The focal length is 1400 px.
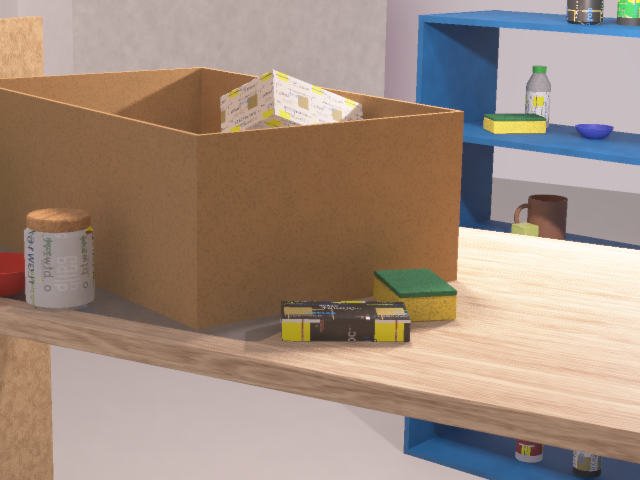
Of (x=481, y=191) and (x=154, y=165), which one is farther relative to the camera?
(x=481, y=191)

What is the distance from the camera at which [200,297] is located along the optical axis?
1.569 metres

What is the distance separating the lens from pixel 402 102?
184.8cm

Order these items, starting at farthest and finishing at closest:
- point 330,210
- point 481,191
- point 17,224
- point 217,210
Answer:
point 481,191
point 17,224
point 330,210
point 217,210

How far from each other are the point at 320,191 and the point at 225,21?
15.217 feet

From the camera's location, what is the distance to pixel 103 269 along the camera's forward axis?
173.1 centimetres

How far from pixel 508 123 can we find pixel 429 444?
0.745 metres

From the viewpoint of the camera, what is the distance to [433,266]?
1784mm

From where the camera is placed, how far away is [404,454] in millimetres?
3083

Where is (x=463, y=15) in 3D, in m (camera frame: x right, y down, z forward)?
(0.297, -0.464, 2.897)

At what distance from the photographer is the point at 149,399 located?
11.159ft

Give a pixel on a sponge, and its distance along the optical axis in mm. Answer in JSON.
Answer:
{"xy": [417, 293], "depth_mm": 1612}

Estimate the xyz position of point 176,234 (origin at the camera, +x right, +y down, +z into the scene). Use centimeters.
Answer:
(-16.2, -0.6, 158.4)

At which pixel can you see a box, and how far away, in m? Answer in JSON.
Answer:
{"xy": [344, 321], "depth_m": 1.535}

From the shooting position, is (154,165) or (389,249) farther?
(389,249)

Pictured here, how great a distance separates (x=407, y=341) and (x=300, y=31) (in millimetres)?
5159

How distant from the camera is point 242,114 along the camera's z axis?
1.805 meters

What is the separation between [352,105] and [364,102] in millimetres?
39

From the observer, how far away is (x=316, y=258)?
1.662 metres
